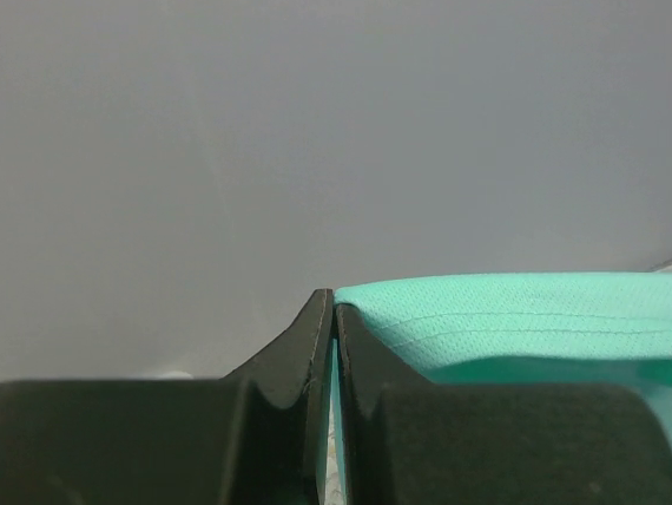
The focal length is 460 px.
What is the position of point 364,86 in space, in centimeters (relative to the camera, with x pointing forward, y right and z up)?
(50.0, 3.2, 18.0)

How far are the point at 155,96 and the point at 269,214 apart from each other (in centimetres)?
18.1

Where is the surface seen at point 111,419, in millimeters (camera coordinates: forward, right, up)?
(32, -16, -12)

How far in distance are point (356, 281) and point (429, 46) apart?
31.7 cm

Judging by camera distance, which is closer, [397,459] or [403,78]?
[397,459]

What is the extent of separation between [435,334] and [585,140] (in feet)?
1.964

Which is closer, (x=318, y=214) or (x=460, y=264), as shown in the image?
(x=318, y=214)

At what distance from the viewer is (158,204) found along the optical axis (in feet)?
1.652

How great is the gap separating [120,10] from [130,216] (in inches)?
8.06

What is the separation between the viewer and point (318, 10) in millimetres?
444

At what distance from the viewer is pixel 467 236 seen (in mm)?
668

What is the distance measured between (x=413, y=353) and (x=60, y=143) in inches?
16.97

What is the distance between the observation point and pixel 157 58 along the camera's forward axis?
42.2 cm

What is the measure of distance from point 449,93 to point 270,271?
1.017ft

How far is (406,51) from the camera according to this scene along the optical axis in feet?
1.618

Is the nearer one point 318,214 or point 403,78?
point 403,78

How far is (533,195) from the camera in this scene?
65.8 centimetres

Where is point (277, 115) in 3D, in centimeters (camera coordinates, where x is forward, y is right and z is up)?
(48.8, -6.2, 14.6)

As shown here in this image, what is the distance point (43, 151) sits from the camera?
0.436m

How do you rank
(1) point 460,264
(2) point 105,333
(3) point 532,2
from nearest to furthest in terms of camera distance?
(3) point 532,2 → (2) point 105,333 → (1) point 460,264

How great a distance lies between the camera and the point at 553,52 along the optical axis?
0.541 meters

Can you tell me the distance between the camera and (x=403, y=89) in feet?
1.689

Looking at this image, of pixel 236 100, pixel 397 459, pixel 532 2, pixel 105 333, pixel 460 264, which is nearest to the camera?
pixel 397 459
